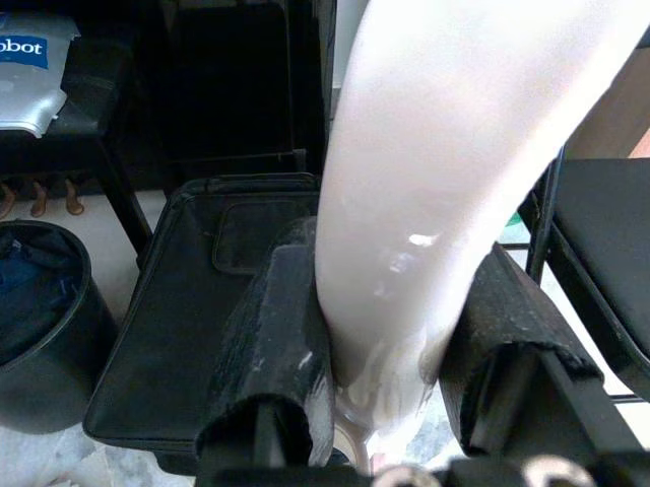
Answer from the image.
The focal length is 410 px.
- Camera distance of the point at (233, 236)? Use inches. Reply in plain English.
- Roughly 29.7 inches from the viewpoint.
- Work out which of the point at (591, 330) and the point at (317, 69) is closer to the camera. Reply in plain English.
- Going with the point at (591, 330).
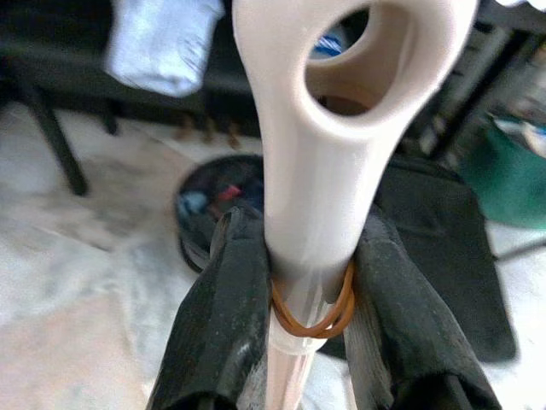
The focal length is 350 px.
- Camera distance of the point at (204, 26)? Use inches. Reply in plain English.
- Roughly 23.8 inches from the viewpoint.
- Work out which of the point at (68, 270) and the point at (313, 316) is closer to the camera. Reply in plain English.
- Going with the point at (313, 316).
